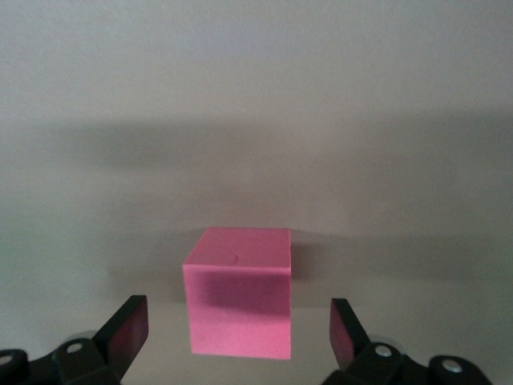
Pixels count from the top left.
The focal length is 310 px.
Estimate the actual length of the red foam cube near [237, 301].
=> 8.0 centimeters
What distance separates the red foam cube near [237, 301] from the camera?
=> 16.6 centimeters
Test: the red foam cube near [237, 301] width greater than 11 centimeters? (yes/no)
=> No
